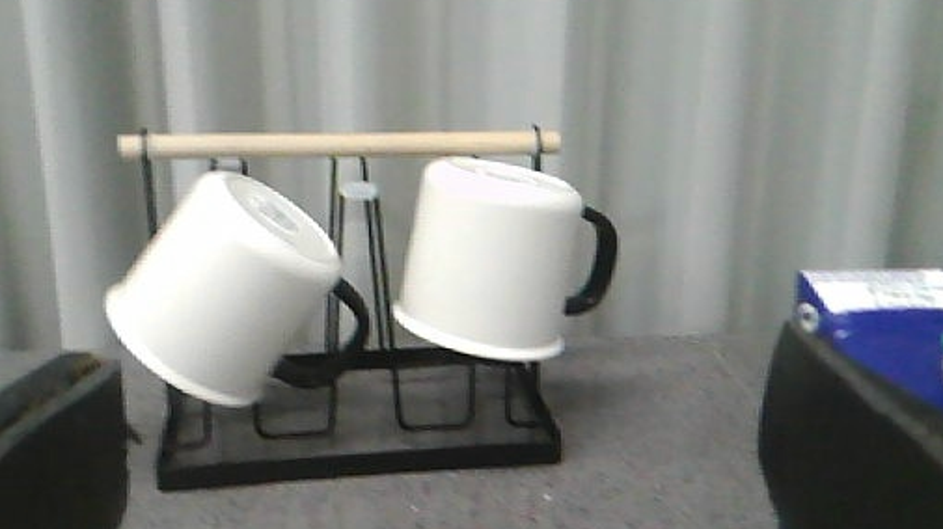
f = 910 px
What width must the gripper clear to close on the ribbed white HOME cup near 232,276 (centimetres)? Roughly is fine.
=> Looks like 9cm.
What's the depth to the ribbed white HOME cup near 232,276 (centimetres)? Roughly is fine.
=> Roughly 44cm.
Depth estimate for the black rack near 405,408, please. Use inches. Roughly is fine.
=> The black rack near 405,408 sits about 23in away.
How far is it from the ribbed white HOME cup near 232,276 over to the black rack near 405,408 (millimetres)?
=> Estimated: 179mm.
